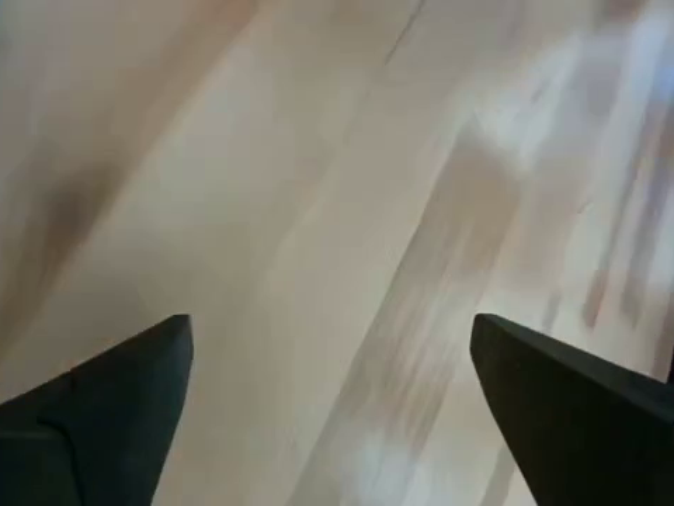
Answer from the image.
**How far from the camera would you say point (378, 321) is?**
About 16.0 centimeters

**How far into the scene is point (597, 463), counting from the camera?**
About 7.3 centimeters

**which one is more distant point (572, 443) or point (28, 65)**
Point (28, 65)

**Relative to the camera, is point (621, 108) nearer than point (51, 72)? (yes/no)**
No

**Give me the depth of point (302, 390).**
About 14.0 centimeters

**Point (621, 108) is how far from point (572, 443)?**
About 27.2 centimeters

**What's the spatial distance between point (378, 321) and point (597, 463)?**
About 9.2 centimeters

